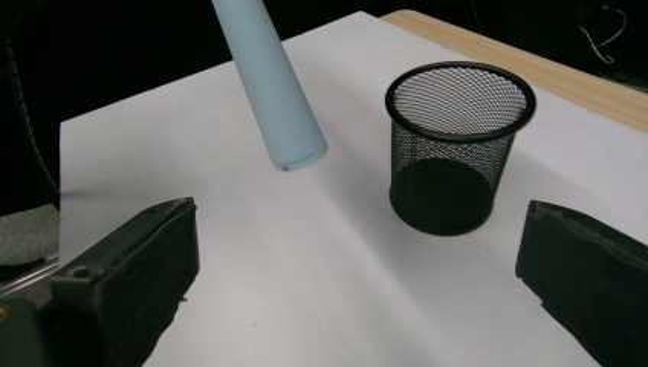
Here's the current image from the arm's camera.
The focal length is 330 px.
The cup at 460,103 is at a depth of 24.3 cm.
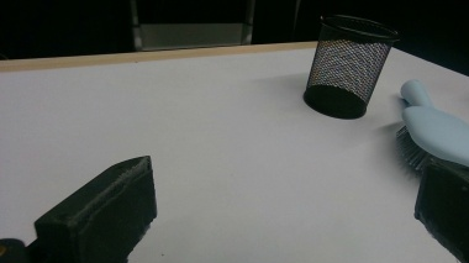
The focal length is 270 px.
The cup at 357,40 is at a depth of 27.1 cm.
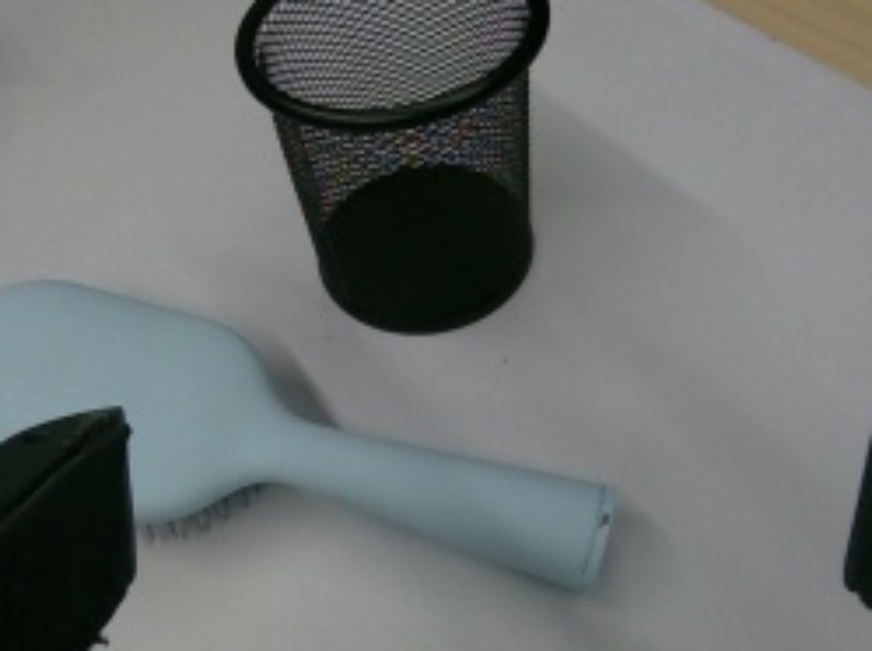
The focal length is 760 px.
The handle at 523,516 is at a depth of 20.4 cm.
